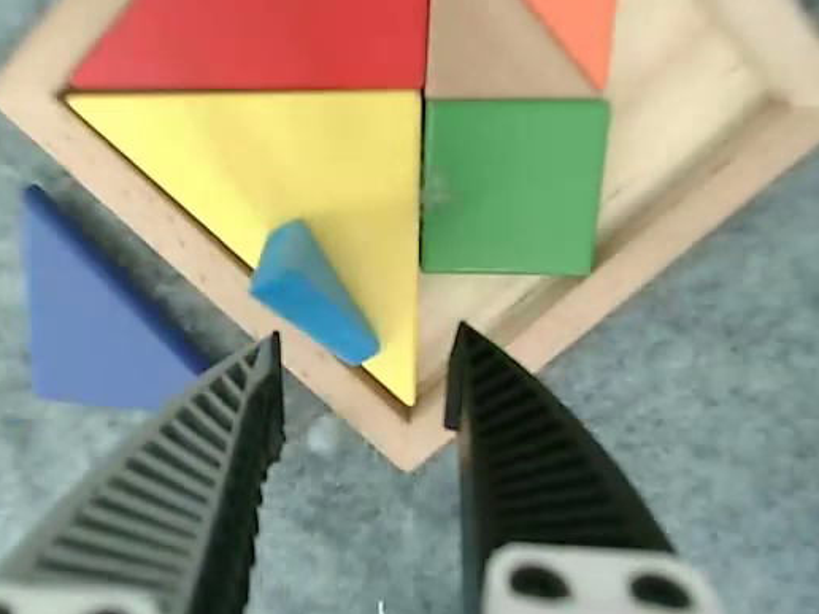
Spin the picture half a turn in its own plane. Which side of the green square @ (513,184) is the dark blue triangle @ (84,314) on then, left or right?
right
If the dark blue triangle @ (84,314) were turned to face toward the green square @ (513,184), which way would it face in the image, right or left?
right
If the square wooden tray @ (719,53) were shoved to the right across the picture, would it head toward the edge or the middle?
the edge
